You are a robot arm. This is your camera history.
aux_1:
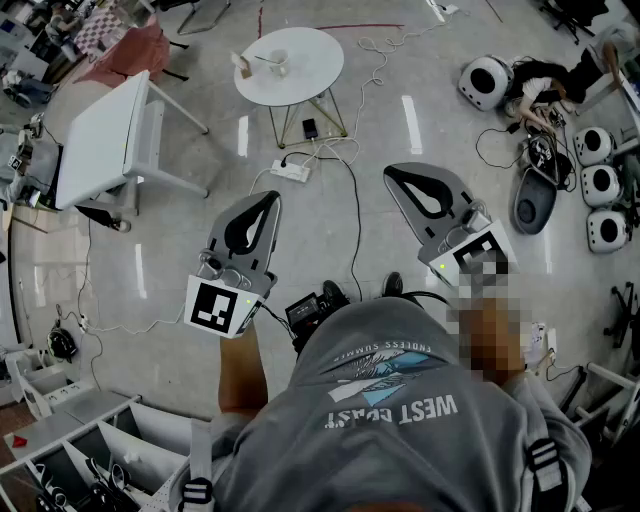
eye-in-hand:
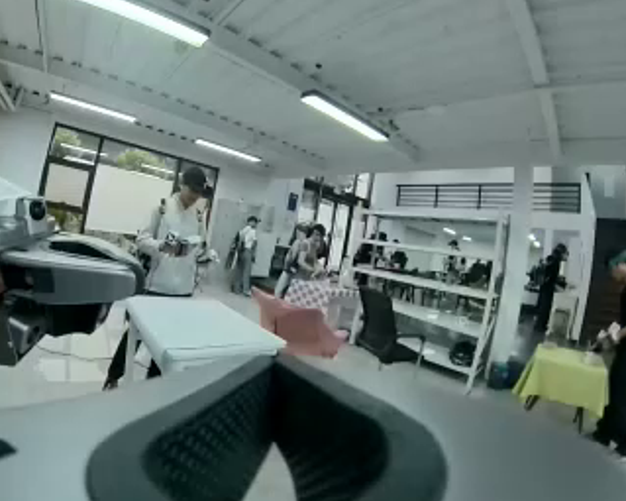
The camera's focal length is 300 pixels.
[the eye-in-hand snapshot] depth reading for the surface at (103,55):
2.09 metres
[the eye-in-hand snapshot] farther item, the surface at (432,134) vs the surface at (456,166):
the surface at (456,166)
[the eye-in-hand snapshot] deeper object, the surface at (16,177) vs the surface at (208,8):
the surface at (16,177)
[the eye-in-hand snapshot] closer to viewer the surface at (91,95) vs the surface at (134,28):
the surface at (134,28)
